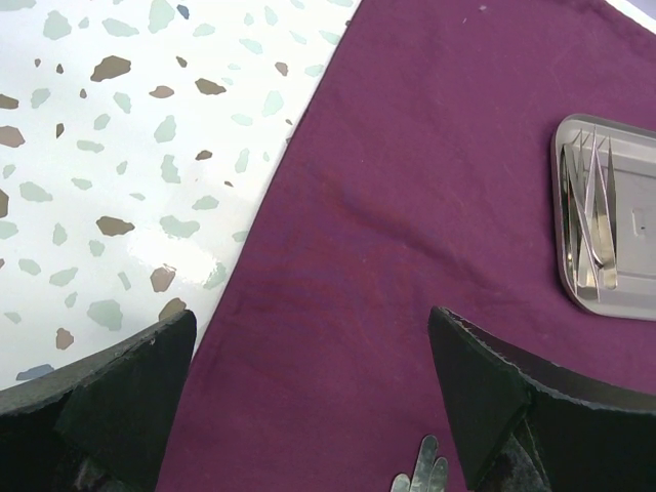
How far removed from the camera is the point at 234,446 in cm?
21.7

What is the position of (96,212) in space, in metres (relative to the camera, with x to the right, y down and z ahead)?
(-0.135, -0.021, 0.225)

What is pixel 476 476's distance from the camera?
0.10 metres

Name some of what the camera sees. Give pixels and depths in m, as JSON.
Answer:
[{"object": "tray", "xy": [611, 215], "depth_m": 0.321}]

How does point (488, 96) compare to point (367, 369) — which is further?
point (488, 96)

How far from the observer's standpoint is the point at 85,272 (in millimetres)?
217

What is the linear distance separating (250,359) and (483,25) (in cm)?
31.9

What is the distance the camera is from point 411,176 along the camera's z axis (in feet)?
0.92

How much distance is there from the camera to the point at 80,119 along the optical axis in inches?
9.16

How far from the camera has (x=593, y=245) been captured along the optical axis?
1.014 feet

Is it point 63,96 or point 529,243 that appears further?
point 529,243

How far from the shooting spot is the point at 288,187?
255mm

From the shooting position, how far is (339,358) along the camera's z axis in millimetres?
242

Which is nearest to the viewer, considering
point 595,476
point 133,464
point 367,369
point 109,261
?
point 595,476

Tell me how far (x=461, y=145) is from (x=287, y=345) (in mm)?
193

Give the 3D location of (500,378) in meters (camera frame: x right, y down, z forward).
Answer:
(0.037, 0.029, 0.089)

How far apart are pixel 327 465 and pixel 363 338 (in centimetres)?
7.5

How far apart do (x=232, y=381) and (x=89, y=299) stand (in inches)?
3.52
